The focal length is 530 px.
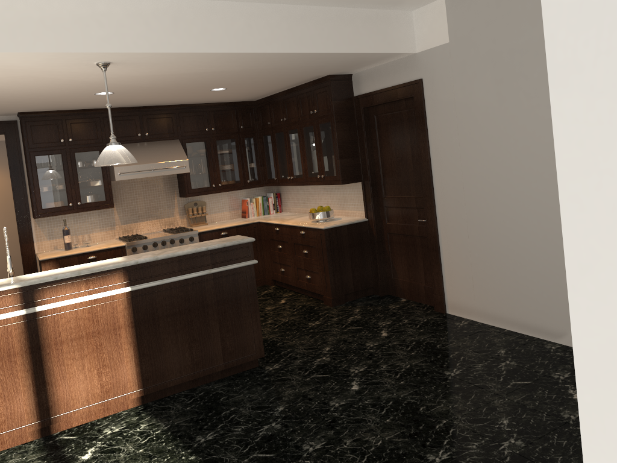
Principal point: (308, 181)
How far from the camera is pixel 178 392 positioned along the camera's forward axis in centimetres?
413

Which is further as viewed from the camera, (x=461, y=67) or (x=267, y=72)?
(x=267, y=72)

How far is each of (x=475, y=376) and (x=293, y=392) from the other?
4.33 ft

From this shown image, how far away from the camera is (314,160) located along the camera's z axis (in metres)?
6.54

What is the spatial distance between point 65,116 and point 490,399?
5541mm

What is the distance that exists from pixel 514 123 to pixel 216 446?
3261 mm

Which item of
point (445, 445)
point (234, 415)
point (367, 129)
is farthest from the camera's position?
point (367, 129)

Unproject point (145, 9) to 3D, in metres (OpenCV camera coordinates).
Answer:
(-1.19, -1.26, 3.89)

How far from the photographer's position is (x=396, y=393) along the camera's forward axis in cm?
369

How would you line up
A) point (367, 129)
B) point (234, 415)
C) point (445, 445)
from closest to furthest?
point (445, 445)
point (234, 415)
point (367, 129)

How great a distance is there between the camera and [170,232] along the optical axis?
22.9ft

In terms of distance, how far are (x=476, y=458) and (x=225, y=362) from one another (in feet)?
6.90

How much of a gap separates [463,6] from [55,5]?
3.26 m

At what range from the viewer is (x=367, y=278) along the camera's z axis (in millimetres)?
6226

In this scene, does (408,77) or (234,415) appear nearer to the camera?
(234,415)

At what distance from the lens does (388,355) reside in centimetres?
438

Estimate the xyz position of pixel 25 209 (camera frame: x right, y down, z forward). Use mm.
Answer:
(-3443, 343, 6460)

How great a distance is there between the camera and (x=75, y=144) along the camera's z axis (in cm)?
649

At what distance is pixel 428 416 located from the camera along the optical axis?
334 cm

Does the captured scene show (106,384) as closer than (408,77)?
Yes

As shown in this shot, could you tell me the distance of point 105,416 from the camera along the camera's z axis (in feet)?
12.6

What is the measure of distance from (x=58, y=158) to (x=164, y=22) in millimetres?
3242

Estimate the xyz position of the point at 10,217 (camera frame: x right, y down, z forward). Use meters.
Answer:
(-5.30, 0.64, 9.47)
